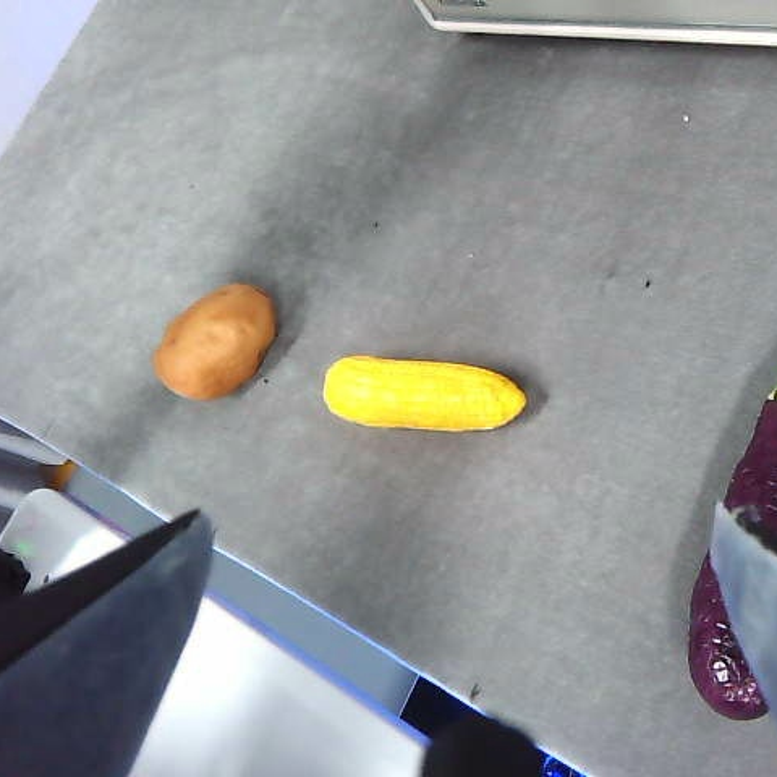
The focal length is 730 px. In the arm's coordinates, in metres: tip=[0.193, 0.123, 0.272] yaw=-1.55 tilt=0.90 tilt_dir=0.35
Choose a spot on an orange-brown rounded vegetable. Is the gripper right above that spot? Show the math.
Orange-brown rounded vegetable: at (217, 340)
Where the gripper would land: (674, 669)
Offset right in the picture ≈ -0.275 m
Offset up in the picture ≈ 0.213 m
Picture right, in the arm's axes = (cos(yaw), sin(yaw)) = (cos(-1.55), sin(-1.55)) = (0.021, -1.000)
Picture up, in the arm's axes = (-sin(yaw), cos(yaw)) = (1.000, 0.021)
Move = offset right · picture right + offset up · picture up = -0.275 · (0.021, -1.000) + 0.213 · (1.000, 0.021) = (0.207, 0.279) m
Goal = tip + move = (0.193, 0.123) + (0.207, 0.279) = (0.400, 0.402) m
Length of the move = √(0.207² + 0.279²) = 0.347 m
Lined up (within 0.02 m)? 0.347 ≥ 0.02, so no
